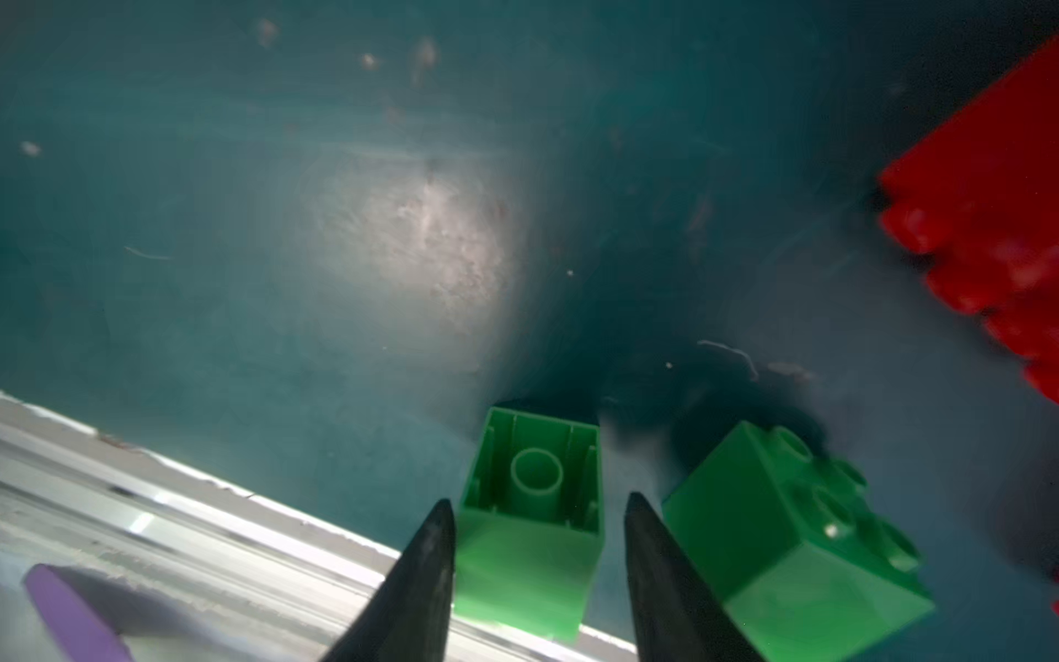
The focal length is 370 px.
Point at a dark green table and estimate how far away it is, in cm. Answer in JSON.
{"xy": [287, 229], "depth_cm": 9.1}
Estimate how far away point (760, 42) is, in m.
0.065
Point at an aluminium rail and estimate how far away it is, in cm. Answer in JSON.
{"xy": [171, 516], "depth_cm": 15.4}
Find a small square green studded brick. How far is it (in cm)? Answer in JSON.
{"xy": [530, 550], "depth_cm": 7.9}
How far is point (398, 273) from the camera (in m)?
0.093
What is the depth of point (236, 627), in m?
0.183
